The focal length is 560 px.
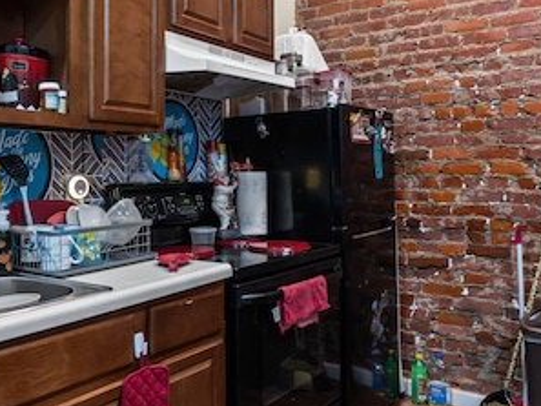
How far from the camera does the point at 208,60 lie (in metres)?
2.24

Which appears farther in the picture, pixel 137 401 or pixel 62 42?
pixel 62 42

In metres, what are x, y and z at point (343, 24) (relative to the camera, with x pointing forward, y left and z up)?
(3.47, -0.44, 1.10)

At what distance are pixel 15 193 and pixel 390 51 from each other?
2.23 metres

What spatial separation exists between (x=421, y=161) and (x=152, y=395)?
2131 mm

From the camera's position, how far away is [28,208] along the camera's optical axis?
1.97m

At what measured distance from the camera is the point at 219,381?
1.92 m

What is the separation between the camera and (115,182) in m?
2.40

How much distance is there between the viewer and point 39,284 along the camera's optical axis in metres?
1.73

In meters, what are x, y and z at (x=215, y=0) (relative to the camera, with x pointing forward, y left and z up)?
(2.43, 0.24, 0.88)

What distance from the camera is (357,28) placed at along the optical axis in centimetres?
341

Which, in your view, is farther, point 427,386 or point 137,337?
point 427,386

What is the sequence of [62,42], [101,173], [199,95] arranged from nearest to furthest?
[62,42] → [101,173] → [199,95]

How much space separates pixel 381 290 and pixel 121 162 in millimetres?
1519

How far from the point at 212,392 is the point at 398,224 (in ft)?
5.76

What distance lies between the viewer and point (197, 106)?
2879mm

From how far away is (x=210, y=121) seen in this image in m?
2.97

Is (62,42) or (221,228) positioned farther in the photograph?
(221,228)

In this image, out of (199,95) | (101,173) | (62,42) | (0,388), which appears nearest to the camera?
(0,388)

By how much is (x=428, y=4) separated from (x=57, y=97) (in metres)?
2.22

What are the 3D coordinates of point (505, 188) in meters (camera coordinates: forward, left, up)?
(2.98, -1.21, 0.08)

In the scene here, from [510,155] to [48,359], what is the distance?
2.48 metres

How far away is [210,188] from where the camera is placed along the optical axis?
2739mm
